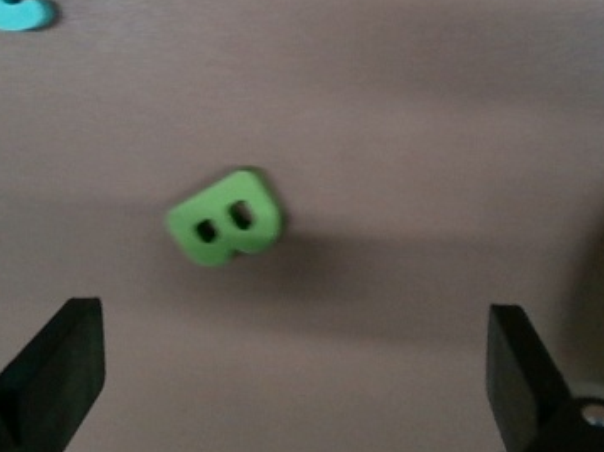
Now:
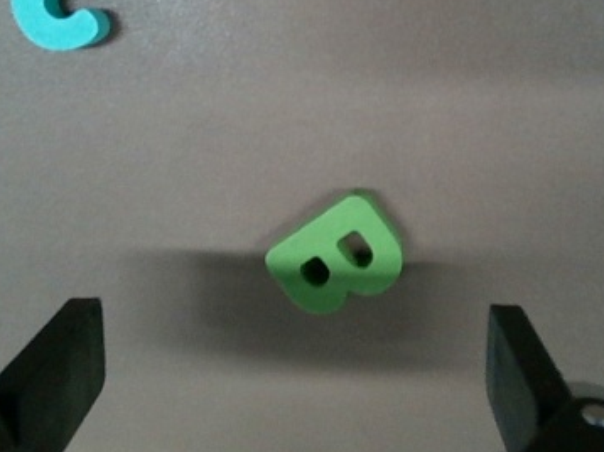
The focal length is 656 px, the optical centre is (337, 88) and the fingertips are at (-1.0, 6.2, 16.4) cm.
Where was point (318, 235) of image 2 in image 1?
[210, 201]
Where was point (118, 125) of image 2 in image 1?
[51, 98]
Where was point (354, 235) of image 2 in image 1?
[240, 203]
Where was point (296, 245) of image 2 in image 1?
[191, 208]
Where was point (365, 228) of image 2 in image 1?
[251, 198]
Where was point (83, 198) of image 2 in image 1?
[14, 157]
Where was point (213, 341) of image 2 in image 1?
[111, 282]
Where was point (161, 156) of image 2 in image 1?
[85, 126]
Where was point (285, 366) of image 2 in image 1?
[175, 309]
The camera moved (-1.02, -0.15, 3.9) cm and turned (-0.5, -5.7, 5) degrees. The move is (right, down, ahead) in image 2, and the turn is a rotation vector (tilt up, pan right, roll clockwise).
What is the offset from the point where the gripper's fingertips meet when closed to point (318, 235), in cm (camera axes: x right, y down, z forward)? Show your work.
Same point in image 1: (210, 201)
Lens distortion: small
Corrected for the turn = (210, 201) rotated by (0.5, 5.7, -5) degrees = (287, 201)
Shift in y = 201 - 235 = -34 px
Pixels from centre = 201 - 88 = 113 px
Depth = (focal length × move down - pixels from centre × move ahead) / shift = (656 × (-0.15) - 113 × 3.9) / (-34) = (-98.4 - 440.7) / (-34) = -539.1 / (-34) = 15.9 cm
Right of the camera = (x - centre x) × depth / focal length = (318 - 337) × 15.9 / 656 = -0.5 cm
Down from the camera = (y - centre y) × depth / focal length = (235 - 88) × 15.9 / 656 = 3.6 cm
From the fingertips = (right, down, depth) - fingertips = (-0.5, 3.6, 15.9) - (-1.0, 6.2, 16.4) = (0.5, -2.6, -0.5) cm
Between the fingers? no
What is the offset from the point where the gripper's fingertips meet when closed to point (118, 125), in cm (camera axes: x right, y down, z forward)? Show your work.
Same point in image 1: (51, 98)
Lens distortion: small
Corrected for the turn = (51, 98) rotated by (0.5, 5.7, -5) degrees = (127, 113)
Shift in y = 113 - 125 = -12 px
Pixels from centre = 113 - 88 = 25 px
Depth = (focal length × move down - pixels from centre × move ahead) / shift = (656 × (-0.15) - 25 × 3.9) / (-12) = (-98.4 - 97.5) / (-12) = -195.9 / (-12) = 16.3 cm
Right of the camera = (x - centre x) × depth / focal length = (118 - 337) × 16.3 / 656 = -5.4 cm
Down from the camera = (y - centre y) × depth / focal length = (125 - 88) × 16.3 / 656 = 0.9 cm
From the fingertips = (right, down, depth) - fingertips = (-5.4, 0.9, 16.3) - (-1.0, 6.2, 16.4) = (-4.4, -5.3, -0.1) cm
Between the fingers? no
